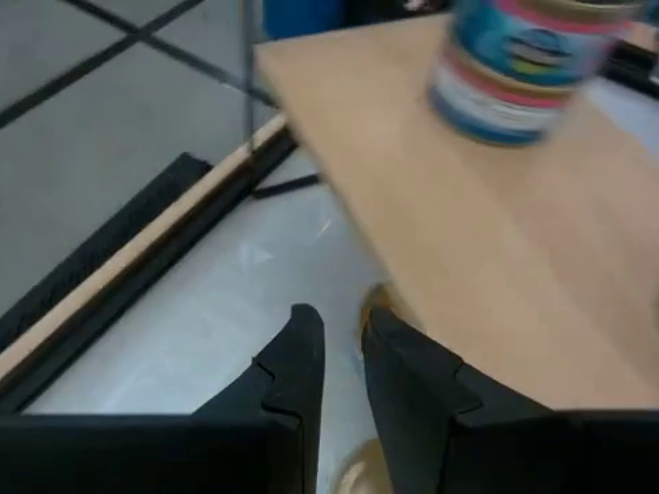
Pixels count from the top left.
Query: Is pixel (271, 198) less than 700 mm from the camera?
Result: yes
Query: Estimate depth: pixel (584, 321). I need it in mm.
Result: 206 mm
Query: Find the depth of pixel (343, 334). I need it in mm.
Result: 344 mm
